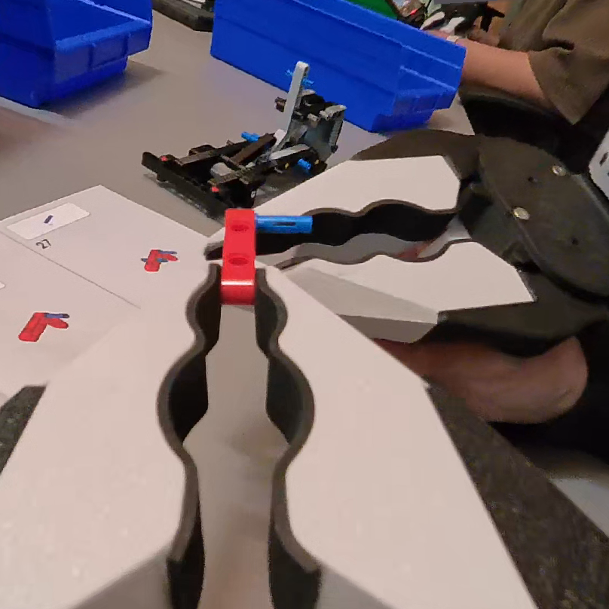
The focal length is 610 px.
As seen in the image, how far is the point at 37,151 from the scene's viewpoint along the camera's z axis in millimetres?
409

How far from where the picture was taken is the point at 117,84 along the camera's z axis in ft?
1.95

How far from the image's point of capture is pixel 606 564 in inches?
2.86

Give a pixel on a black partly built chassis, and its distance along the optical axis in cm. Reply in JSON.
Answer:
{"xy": [249, 151], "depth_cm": 45.4}

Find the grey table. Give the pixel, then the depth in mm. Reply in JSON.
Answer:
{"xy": [65, 154], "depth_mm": 420}

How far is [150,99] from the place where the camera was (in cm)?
58.7

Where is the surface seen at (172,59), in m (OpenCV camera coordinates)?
(-0.169, -0.298, 0.742)

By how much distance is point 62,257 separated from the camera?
313mm

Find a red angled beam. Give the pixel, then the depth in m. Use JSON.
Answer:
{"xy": [238, 255], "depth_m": 0.152}

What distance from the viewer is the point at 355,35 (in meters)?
0.72

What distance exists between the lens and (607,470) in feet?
1.09

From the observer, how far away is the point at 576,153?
1227 millimetres
